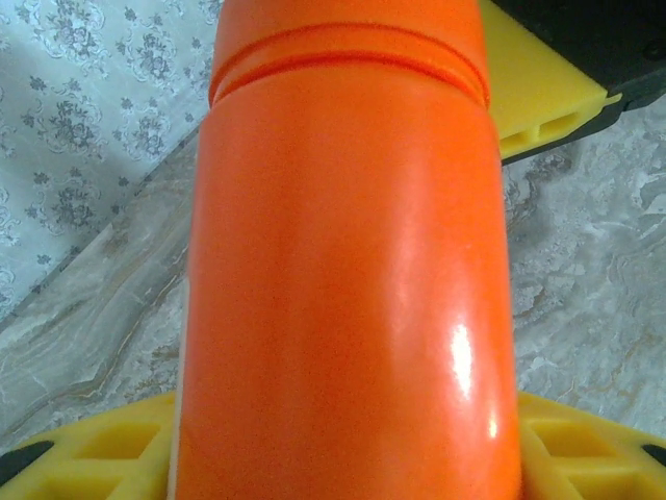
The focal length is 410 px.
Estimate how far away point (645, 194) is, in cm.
37.2
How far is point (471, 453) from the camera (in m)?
0.05
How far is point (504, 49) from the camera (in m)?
0.11
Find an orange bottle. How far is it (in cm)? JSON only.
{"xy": [348, 367], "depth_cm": 5.1}
